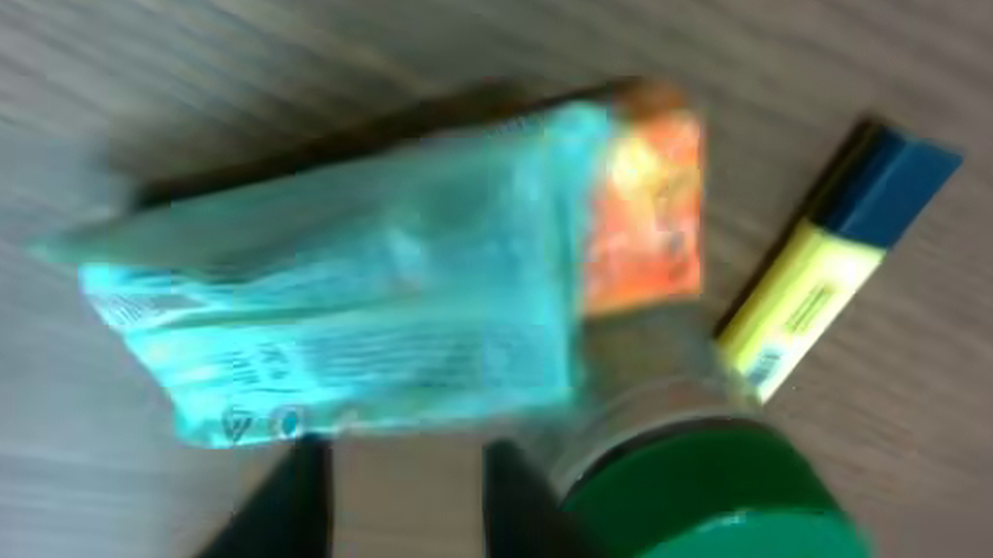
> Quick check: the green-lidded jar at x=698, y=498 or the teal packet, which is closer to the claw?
The teal packet
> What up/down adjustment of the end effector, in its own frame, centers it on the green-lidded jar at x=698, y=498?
Down: 3.9 cm
